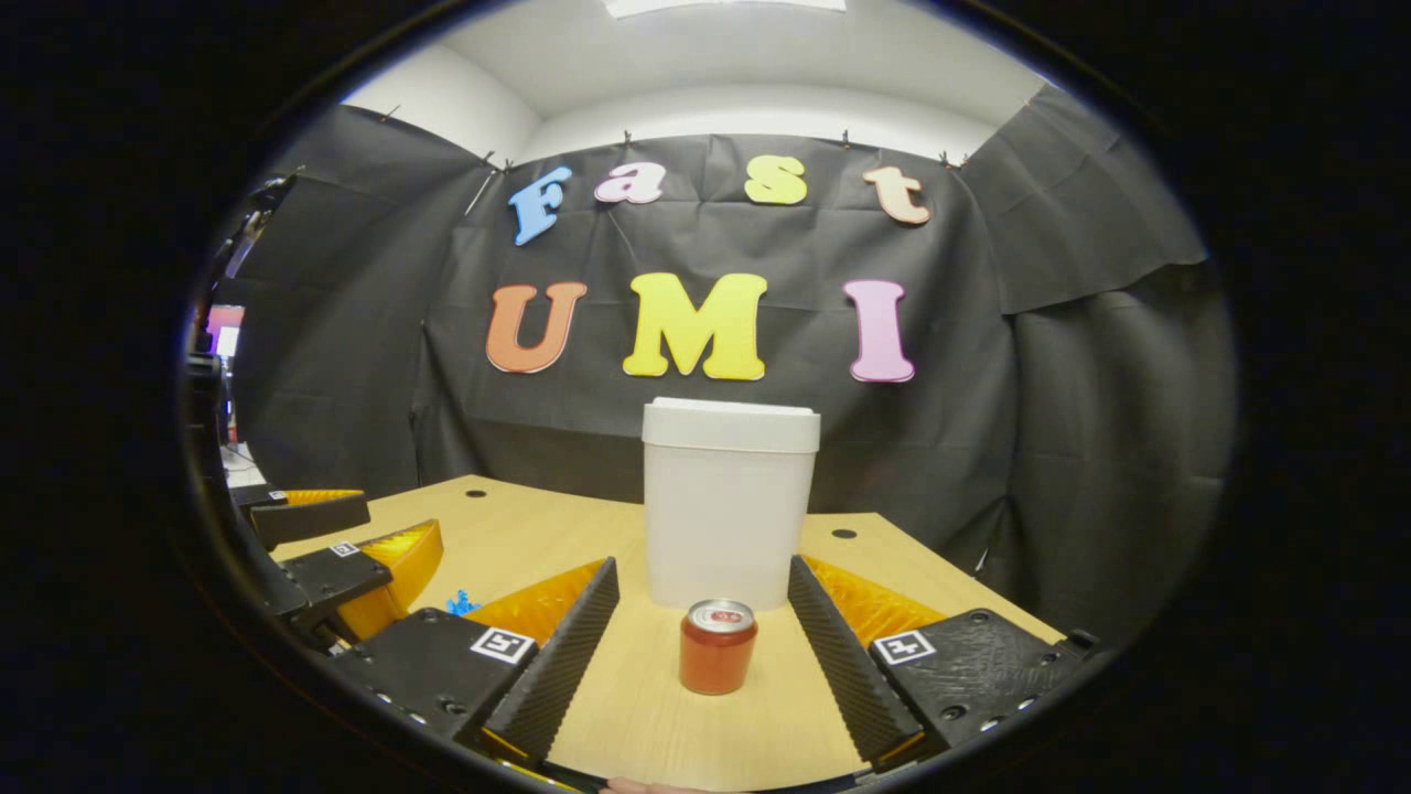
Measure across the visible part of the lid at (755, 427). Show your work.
Actual span ~ 19.3 cm
Edges: (644, 420), (819, 432)
Span in the image = sqrt((819 - 644)**2 + (432 - 420)**2) = 175 px
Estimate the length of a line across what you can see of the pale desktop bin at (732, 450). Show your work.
Actual span ~ 18.3 cm
Edges: (645, 501), (805, 512)
Span in the image = sqrt((805 - 645)**2 + (512 - 501)**2) = 160 px
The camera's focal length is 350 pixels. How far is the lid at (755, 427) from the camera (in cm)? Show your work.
Depth = focal length * actual span / span in the image = 350 * 19.3 / 175 = 38.6 cm
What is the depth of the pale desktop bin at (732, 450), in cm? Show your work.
Depth = focal length * actual span / span in the image = 350 * 18.3 / 160 = 40.0 cm
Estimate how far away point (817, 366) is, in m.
0.809
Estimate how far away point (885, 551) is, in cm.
55.6
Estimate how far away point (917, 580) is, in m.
0.430
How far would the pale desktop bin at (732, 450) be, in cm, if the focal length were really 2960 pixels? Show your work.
Depth = focal length * actual span / span in the image = 2960 * 18.3 / 160 = 338.6 cm
